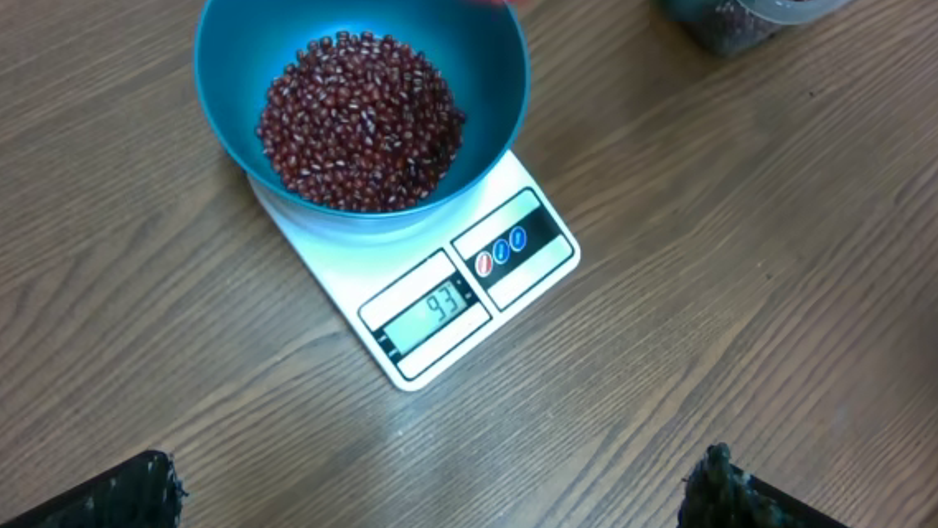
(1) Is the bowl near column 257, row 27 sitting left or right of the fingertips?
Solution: Left.
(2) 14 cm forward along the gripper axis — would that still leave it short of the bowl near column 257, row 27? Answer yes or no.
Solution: Yes.
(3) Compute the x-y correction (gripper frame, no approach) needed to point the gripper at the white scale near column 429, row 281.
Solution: Left by 1 cm / down by 7 cm.
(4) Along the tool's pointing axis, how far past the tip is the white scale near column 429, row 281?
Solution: Approximately 23 cm.
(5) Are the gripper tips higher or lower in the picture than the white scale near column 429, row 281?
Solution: Lower.
